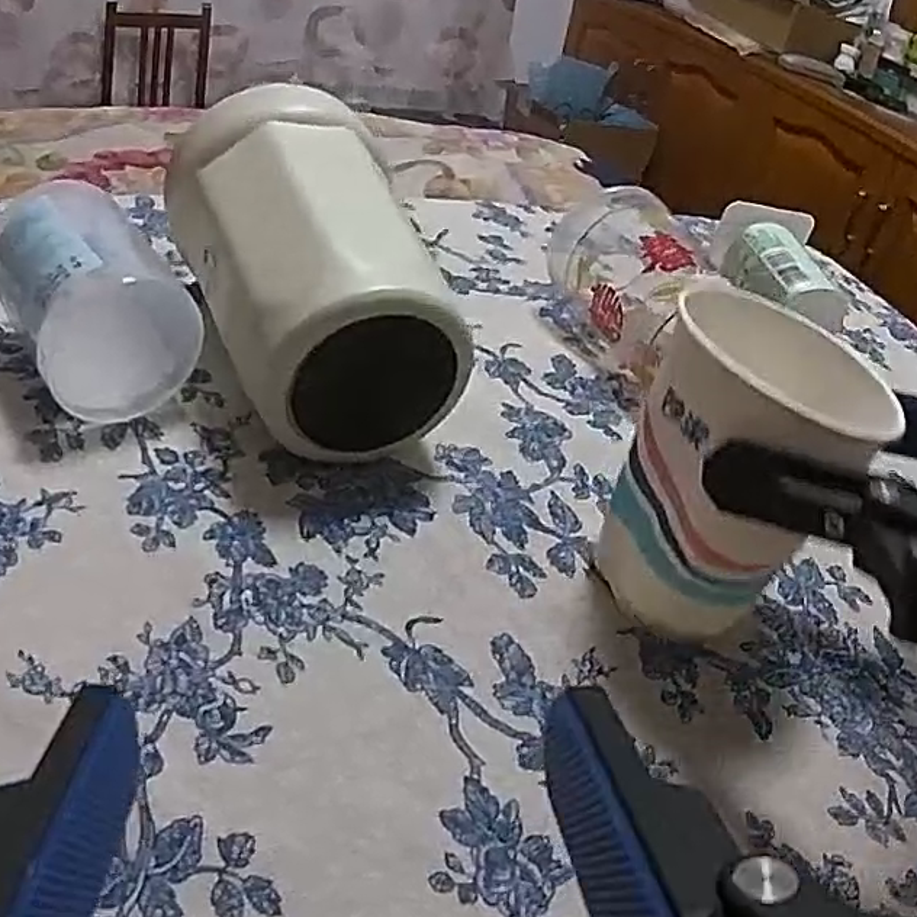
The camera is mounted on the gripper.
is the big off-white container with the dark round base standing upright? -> no, it's on its side
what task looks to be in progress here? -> Grippers are picking up or moving cups on a table.
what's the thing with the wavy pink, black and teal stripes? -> a paper cup
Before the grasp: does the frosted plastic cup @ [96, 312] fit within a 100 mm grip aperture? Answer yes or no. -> Yes
